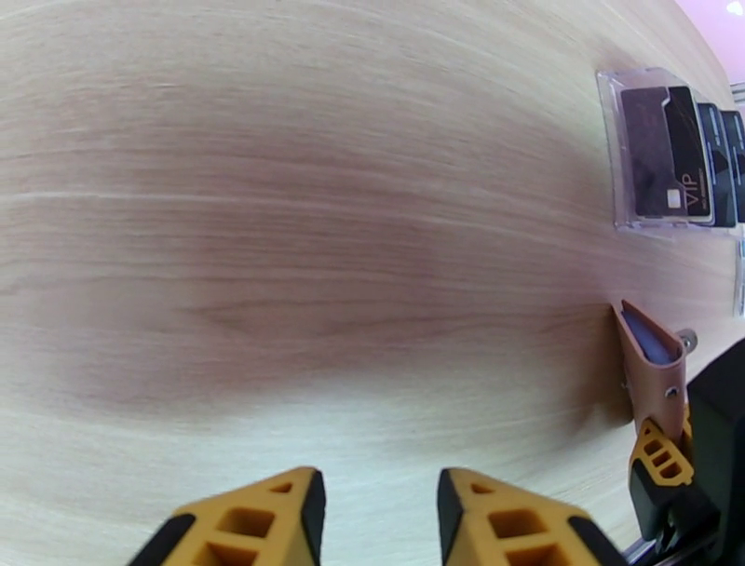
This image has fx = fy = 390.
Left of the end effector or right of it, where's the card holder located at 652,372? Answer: right
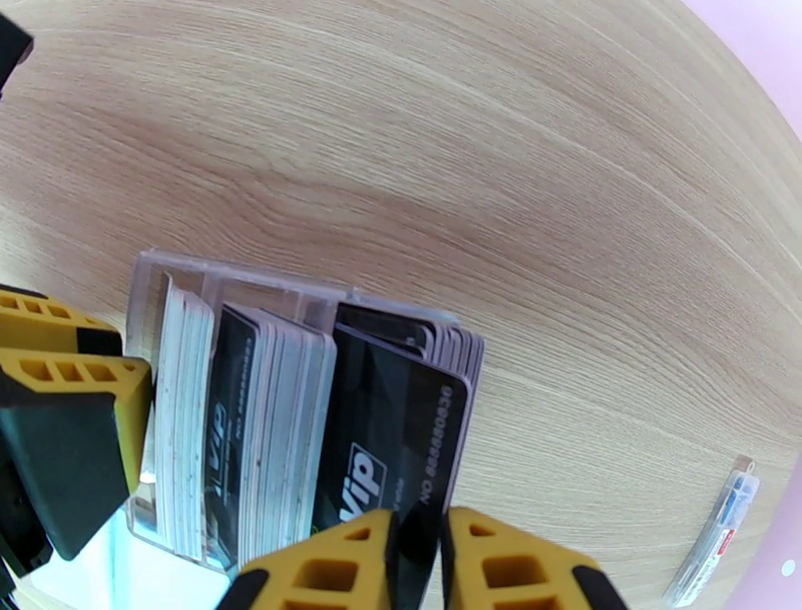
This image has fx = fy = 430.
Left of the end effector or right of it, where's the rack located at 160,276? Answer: left
